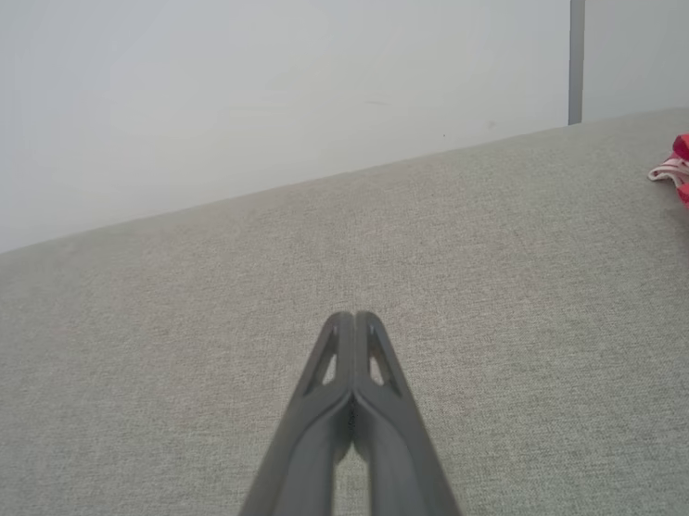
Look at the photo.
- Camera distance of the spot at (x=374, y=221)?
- 34.3 cm.
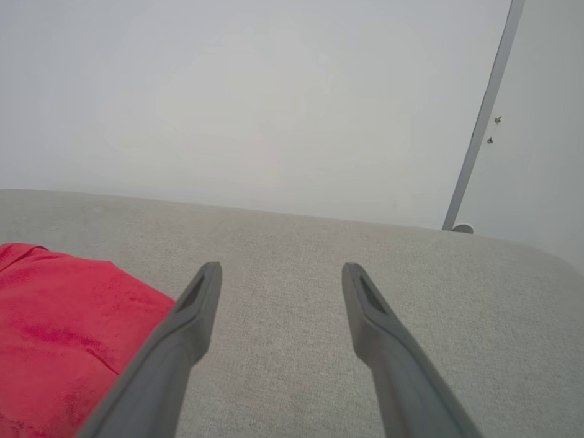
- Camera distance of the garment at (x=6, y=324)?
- 21.2 cm.
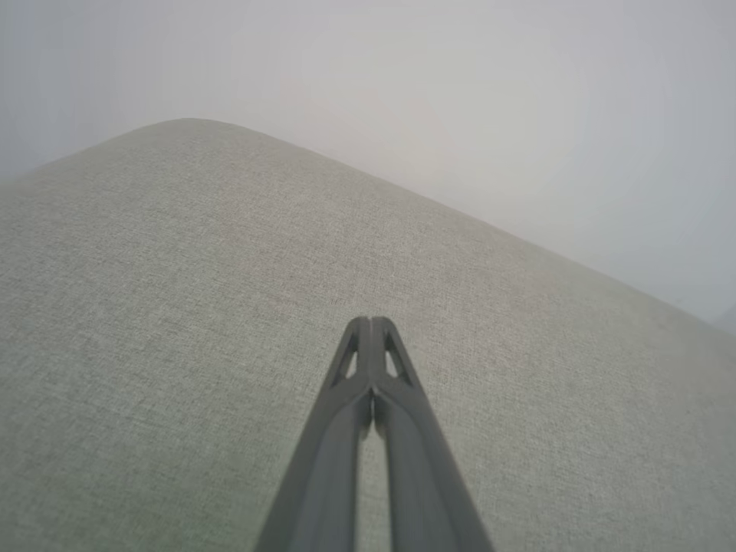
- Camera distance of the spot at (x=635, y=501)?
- 22.4 cm.
